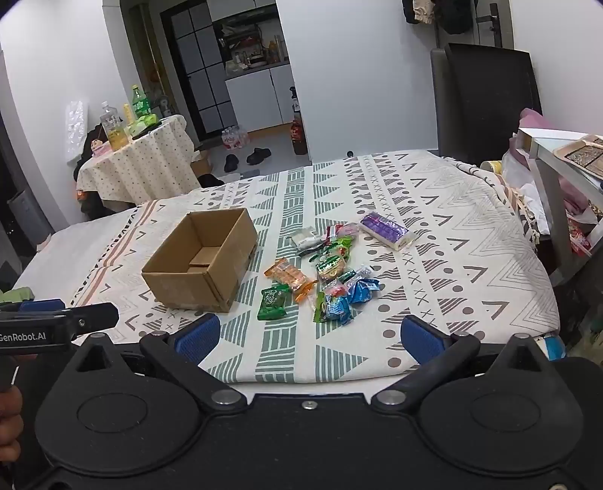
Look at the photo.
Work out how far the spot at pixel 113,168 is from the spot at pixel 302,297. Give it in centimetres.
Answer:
around 103.8 centimetres
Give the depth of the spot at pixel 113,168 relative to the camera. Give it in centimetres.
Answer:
around 94.7 centimetres
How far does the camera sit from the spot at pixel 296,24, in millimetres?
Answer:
around 1248 millimetres
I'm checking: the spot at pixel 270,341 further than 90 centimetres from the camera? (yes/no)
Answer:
no
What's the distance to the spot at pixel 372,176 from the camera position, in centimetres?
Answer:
around 74.2 centimetres
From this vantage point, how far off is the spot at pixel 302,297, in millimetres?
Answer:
around 451 millimetres
